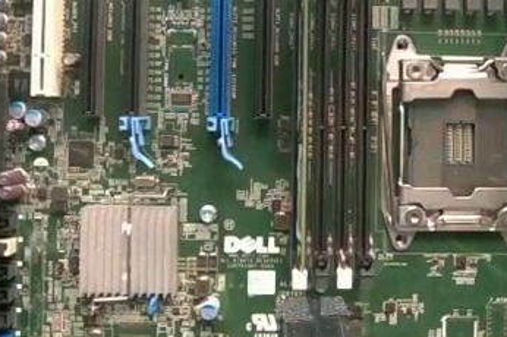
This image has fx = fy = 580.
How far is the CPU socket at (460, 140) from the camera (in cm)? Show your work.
True size ≈ 8.3 cm
Opposite edges: (460, 57), (460, 230)
Size in pixels = 230 - 57 = 173 px
Depth = focal length * true size / size in pixels = 580 * 8.3 / 173 = 27.8 cm
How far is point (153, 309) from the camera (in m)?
0.27
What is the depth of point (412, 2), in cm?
27.9
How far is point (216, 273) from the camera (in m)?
0.28
